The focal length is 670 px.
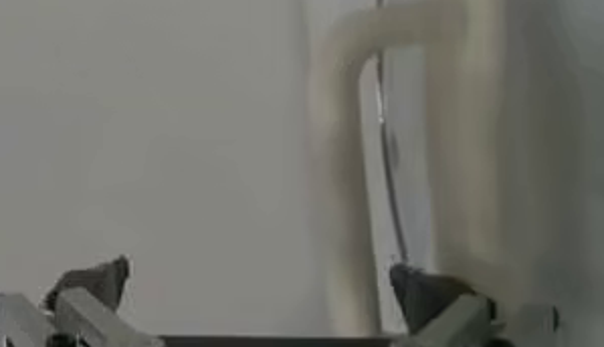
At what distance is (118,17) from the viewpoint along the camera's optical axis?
480 millimetres

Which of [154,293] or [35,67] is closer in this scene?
[35,67]

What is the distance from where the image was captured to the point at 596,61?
18.6 centimetres

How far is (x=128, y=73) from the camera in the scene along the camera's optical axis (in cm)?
49.1

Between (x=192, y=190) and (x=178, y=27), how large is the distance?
12.7 centimetres

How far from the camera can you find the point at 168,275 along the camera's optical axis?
535 mm

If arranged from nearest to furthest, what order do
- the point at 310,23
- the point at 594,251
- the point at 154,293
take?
the point at 594,251, the point at 310,23, the point at 154,293

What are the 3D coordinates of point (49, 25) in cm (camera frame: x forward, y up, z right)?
(47.4, 11.0, -18.9)

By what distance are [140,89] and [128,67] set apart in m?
0.02

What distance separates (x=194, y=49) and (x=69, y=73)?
0.317 ft

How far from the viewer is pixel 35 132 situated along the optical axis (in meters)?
0.49

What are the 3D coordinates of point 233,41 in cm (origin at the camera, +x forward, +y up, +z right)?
(49.5, 10.0, -5.2)

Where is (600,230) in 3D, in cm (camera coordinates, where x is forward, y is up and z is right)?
(19.8, -1.6, 8.3)

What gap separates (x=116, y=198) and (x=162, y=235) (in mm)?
47

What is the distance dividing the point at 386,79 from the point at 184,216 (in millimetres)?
241

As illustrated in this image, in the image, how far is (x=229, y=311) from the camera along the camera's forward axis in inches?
21.64

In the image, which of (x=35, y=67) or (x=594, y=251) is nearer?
(x=594, y=251)

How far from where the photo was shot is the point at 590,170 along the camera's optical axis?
19.6cm

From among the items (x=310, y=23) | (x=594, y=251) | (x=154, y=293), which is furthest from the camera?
(x=154, y=293)

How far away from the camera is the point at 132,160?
0.51 m

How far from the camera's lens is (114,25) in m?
0.48

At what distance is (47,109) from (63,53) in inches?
1.78
